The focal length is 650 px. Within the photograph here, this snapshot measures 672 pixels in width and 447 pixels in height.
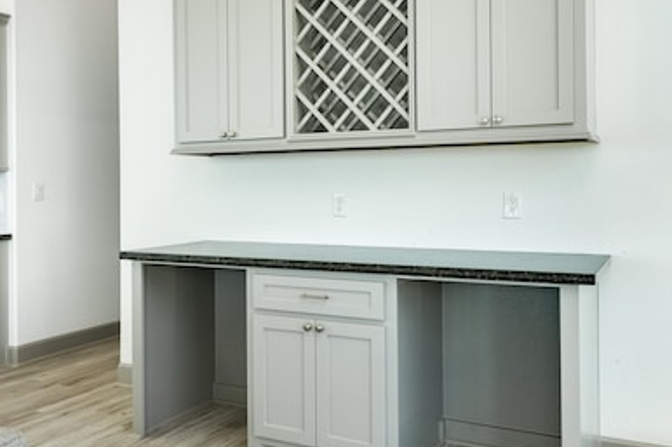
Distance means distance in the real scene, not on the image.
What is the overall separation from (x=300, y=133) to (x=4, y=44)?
257 centimetres

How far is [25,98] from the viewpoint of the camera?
173 inches

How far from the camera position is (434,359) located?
2843 mm

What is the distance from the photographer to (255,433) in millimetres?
2786

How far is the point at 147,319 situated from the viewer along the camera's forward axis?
3.13 meters

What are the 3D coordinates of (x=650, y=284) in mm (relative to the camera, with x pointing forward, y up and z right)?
(2524, -240, 1239)

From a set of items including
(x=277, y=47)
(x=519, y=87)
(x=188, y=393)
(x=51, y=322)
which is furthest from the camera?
(x=51, y=322)

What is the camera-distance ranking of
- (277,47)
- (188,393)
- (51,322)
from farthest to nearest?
1. (51,322)
2. (188,393)
3. (277,47)

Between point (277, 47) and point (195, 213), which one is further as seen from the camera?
point (195, 213)

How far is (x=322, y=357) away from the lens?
2590mm

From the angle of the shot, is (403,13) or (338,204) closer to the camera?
(403,13)

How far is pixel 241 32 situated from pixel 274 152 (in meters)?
0.59

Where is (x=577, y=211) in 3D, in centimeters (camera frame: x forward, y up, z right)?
(263, 5, 99)

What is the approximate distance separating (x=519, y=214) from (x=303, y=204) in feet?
3.57

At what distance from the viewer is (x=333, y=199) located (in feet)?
10.4

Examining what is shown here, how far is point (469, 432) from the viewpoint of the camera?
293cm

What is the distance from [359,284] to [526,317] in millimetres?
794

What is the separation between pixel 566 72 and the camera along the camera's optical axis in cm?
231

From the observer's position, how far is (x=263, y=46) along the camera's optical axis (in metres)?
2.94

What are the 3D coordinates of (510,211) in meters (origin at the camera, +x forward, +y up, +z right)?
(2.75, 0.05, 0.75)

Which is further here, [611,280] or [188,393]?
[188,393]

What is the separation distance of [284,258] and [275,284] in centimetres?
11

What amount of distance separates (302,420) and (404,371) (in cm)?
47
